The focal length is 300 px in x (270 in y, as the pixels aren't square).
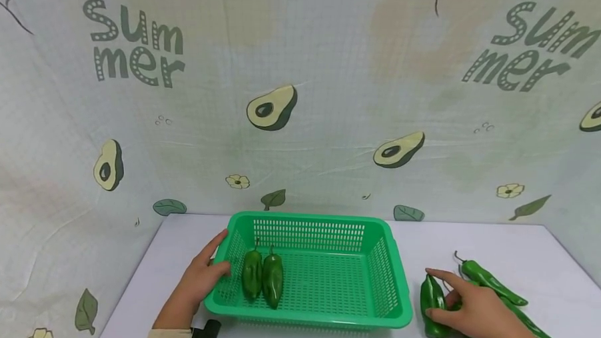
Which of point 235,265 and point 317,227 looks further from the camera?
point 317,227

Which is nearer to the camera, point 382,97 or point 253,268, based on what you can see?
point 382,97

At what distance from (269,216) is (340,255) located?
19.4 cm

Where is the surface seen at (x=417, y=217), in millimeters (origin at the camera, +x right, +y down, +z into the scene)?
(303, 141, 806)

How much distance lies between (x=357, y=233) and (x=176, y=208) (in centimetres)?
48.1

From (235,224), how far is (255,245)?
94mm

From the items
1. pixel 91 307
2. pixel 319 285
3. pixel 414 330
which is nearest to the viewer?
pixel 91 307

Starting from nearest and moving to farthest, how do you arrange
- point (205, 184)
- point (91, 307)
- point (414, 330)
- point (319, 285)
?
point (91, 307) < point (414, 330) < point (319, 285) < point (205, 184)

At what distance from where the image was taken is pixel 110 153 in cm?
56.8

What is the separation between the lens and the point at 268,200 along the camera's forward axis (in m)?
0.77

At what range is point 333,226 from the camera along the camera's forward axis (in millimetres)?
677

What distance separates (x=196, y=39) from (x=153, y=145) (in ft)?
0.90

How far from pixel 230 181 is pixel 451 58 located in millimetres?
500

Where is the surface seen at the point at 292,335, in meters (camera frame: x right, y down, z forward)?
(-0.013, 0.341, 0.530)

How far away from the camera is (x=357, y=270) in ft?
2.16

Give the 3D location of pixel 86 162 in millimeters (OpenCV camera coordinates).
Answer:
(-374, -13, 513)

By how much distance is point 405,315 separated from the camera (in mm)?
477

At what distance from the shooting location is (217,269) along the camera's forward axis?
51.2 centimetres

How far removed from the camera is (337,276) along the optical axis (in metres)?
0.65

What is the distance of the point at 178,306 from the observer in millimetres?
446

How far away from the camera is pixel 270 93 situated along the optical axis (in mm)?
548

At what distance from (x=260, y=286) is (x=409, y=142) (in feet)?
1.45

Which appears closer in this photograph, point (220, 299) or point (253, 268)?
point (220, 299)
